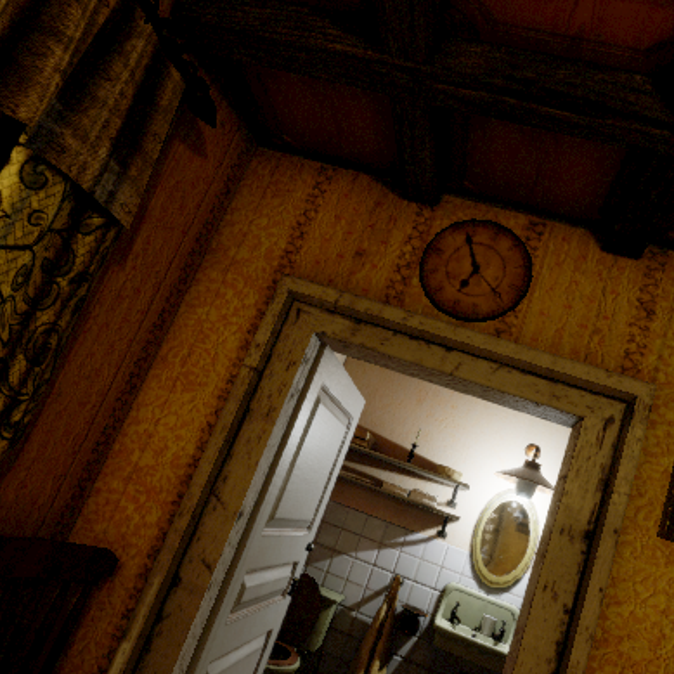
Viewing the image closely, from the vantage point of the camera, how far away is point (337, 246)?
2410mm

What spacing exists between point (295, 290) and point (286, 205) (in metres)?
0.44

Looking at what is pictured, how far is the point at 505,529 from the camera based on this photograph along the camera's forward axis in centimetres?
427

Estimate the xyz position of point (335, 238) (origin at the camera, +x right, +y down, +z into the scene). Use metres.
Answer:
(0.00, -0.42, 2.43)

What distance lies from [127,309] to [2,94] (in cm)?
97

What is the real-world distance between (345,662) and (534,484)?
2036 millimetres

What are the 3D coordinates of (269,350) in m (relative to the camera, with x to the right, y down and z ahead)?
(-0.26, 0.06, 2.29)

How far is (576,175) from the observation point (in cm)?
201

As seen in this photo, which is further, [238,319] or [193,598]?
[238,319]

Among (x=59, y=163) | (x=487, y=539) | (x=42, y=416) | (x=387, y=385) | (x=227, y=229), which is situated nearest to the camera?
(x=59, y=163)

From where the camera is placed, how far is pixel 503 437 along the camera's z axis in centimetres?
454

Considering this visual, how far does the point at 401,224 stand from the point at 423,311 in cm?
41

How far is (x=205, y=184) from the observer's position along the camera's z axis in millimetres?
2383

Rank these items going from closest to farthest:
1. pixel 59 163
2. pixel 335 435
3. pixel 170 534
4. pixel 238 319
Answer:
pixel 59 163 < pixel 170 534 < pixel 238 319 < pixel 335 435

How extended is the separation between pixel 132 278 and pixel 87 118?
0.73 m

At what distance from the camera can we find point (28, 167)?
1450mm

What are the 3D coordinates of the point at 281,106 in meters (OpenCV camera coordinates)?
(-0.21, -0.94, 2.38)

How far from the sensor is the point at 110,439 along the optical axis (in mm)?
2276

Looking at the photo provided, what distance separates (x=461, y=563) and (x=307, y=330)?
294 centimetres

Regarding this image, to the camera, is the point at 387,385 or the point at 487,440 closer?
the point at 487,440

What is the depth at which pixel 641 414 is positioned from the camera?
1881mm

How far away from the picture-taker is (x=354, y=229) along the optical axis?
242cm

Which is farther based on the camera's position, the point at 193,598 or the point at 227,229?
the point at 227,229
